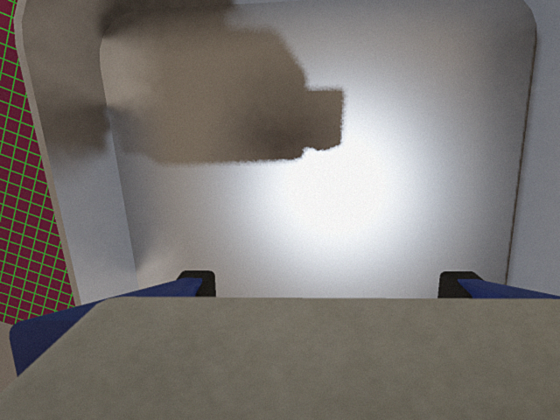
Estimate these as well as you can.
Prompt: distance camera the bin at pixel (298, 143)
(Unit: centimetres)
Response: 22.9 cm

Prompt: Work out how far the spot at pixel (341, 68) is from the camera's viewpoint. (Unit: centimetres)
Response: 21.8 cm

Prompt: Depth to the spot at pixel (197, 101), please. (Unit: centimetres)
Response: 22.2 cm

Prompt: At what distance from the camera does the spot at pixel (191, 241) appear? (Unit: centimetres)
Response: 24.6 cm

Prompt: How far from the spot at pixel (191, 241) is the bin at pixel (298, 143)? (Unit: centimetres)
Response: 9.9 cm

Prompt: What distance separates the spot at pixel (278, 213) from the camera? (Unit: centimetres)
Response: 24.2 cm

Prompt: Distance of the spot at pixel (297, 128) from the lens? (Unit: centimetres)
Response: 22.7 cm

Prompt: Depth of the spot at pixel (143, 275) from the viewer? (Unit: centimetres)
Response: 25.3 cm

